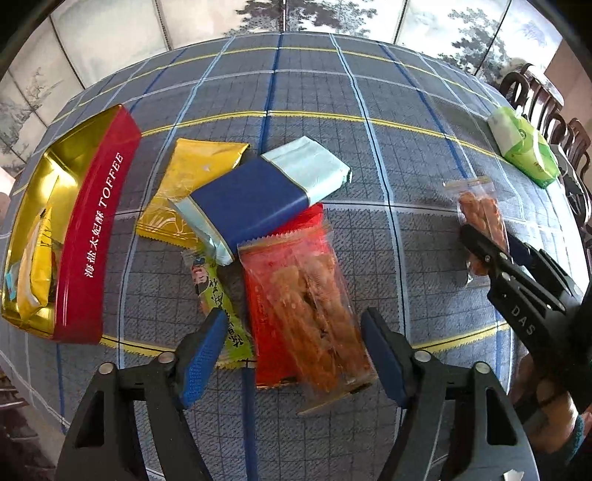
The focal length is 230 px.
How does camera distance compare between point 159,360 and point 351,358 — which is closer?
point 159,360

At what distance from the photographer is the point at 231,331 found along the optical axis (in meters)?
0.13

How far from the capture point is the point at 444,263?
152 mm

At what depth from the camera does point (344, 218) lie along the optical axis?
16.1cm

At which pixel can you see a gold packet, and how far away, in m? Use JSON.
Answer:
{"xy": [192, 178], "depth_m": 0.151}

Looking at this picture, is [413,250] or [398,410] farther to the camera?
[413,250]

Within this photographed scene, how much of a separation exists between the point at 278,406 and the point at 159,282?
4.55 inches

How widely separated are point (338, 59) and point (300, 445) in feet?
1.49

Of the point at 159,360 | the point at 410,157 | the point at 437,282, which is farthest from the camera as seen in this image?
the point at 410,157

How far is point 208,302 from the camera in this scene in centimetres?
12.4

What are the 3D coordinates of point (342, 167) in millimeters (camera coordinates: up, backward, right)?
(61, -155, 34)

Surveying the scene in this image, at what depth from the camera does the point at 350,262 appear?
5.93 inches

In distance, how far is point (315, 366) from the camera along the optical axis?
106 mm

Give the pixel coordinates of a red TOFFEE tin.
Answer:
(93, 237)

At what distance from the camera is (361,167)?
0.585 feet

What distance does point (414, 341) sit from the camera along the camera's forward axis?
132 millimetres

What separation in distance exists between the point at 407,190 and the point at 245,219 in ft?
0.45

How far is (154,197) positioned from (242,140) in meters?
0.09

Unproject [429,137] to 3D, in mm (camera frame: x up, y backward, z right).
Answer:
(128, -200, 151)

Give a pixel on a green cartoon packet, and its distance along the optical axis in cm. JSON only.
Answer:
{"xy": [218, 296], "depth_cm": 12.6}
